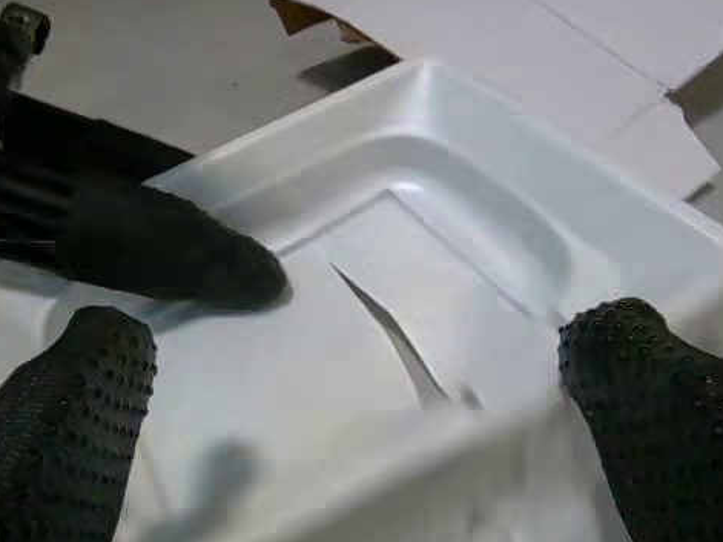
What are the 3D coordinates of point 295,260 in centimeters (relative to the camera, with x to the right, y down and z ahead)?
(-2.0, -0.3, 18.3)

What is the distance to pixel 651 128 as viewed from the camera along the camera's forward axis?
0.608 ft

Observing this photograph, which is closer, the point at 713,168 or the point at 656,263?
the point at 656,263

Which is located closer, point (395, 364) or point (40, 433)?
point (40, 433)

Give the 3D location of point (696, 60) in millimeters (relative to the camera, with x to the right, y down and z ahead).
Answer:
(104, -66, 199)

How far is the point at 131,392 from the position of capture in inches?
3.36

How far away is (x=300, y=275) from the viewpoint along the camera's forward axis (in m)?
0.18

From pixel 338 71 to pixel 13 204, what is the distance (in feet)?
0.59

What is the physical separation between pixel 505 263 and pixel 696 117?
0.336 ft

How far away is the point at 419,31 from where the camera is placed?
22.3 centimetres

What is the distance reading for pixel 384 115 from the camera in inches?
7.58

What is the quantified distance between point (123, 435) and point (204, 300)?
0.08m

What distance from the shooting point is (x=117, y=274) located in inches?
5.83

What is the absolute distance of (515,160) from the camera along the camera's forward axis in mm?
177

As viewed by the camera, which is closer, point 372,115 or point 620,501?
point 620,501

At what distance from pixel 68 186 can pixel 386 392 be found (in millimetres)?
87

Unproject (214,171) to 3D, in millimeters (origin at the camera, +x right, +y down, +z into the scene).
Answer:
(-41, -28, 170)

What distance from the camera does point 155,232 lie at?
14.6 cm

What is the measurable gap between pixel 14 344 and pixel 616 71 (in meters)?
0.19

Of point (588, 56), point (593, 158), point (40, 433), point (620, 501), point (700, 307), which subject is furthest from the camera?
point (588, 56)

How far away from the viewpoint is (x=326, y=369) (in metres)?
0.15

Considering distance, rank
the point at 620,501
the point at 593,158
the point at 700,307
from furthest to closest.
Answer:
the point at 593,158
the point at 700,307
the point at 620,501

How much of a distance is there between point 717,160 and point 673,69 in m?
0.03
